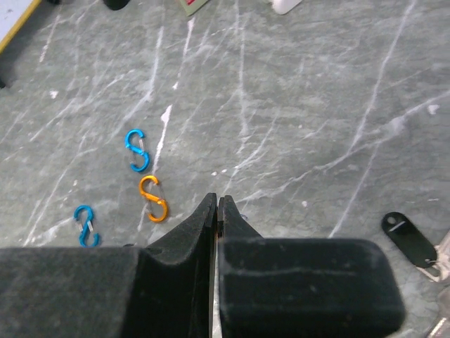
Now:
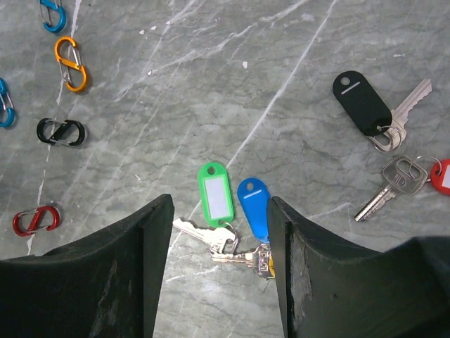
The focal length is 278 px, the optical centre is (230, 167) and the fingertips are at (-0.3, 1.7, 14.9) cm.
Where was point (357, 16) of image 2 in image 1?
[393, 168]
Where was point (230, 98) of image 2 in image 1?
[294, 231]
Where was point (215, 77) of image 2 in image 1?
[279, 213]
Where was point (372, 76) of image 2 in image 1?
[413, 216]
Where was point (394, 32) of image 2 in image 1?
[425, 181]
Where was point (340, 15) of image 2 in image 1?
[380, 167]
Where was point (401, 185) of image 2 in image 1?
out of view
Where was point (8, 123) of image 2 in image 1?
[94, 246]
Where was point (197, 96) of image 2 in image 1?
[264, 229]
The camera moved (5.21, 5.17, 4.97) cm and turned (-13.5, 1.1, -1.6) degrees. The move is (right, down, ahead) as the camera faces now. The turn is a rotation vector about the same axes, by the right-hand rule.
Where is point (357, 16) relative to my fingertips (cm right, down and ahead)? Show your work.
Same point in image 1: (393, 168)
Lens distortion: small
Corrected for the turn = (393, 168) rotated by (13.5, -1.1, 1.6) degrees = (391, 106)
Shift in y = 106 - 16 = 90 px
Pixels from centre = 106 - 167 = -61 px
Depth = (focal length * move down - pixels from centre * move ahead) / shift = (278 * 5.17 - (-61) * 4.97) / 90 = (1437.26 - (-303.17)) / 90 = 1740.43 / 90 = 19.3 cm
Right of the camera ~ 9.0 cm
Down from the camera ~ -10.6 cm
Offset = (right, down, depth) - fingertips = (9.0, -10.6, 19.3) - (-0.3, 1.7, 14.9) = (9.3, -12.3, 4.4) cm
Is that point where the fingertips would close? no
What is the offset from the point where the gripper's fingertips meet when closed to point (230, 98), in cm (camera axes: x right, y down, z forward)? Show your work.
Same point in image 1: (294, 231)
Lens distortion: small
Corrected for the turn = (294, 231) rotated by (13.5, -1.1, 1.6) degrees = (286, 166)
Shift in y = 166 - 98 = 68 px
Pixels from centre = 166 - 167 = -1 px
Depth = (focal length * move down - pixels from centre * move ahead) / shift = (278 * 5.17 - (-1) * 4.97) / 68 = (1437.26 - (-4.97)) / 68 = 1442.23 / 68 = 21.2 cm
Right of the camera = (x - centre x) * depth / focal length = (230 - 230) * 21.2 / 278 = 0.0 cm
Down from the camera = (y - centre y) * depth / focal length = (98 - 167) * 21.2 / 278 = -5.3 cm
Offset = (right, down, depth) - fingertips = (0.0, -5.3, 21.2) - (-0.3, 1.7, 14.9) = (0.3, -7.0, 6.3) cm
Is that point where the fingertips would close? no
